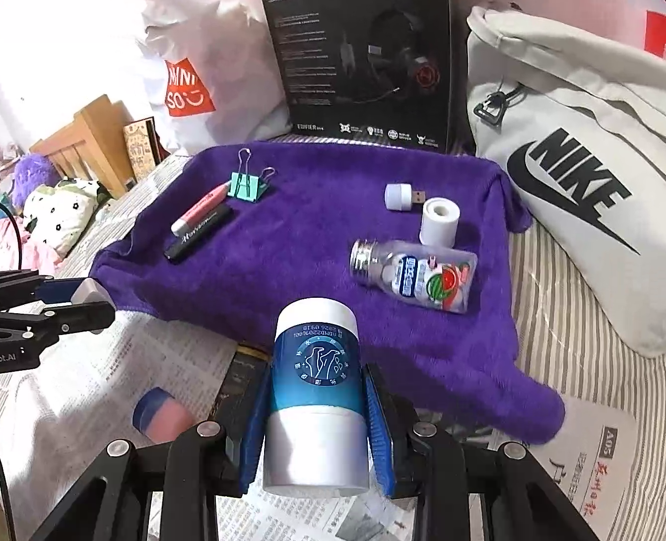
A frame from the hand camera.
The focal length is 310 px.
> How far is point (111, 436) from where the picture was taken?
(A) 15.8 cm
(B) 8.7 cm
(A)
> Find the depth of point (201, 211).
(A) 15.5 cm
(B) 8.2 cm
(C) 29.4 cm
(C)
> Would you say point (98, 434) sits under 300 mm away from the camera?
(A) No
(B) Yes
(B)
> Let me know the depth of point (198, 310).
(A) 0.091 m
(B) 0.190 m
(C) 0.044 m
(B)
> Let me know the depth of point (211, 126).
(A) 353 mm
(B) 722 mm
(A)
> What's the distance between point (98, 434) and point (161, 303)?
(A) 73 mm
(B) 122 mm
(B)
